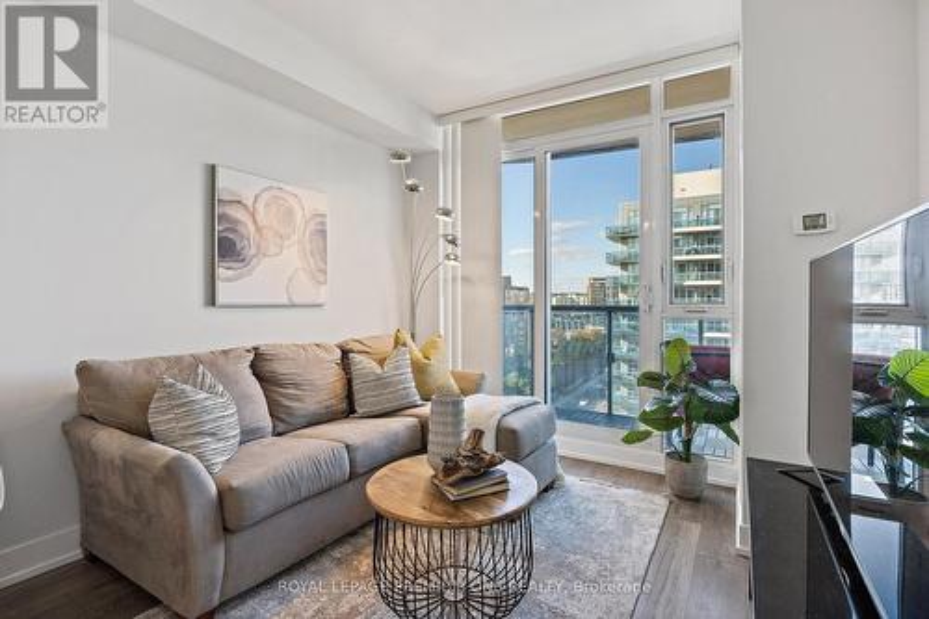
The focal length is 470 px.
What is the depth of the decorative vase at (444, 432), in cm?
172.1
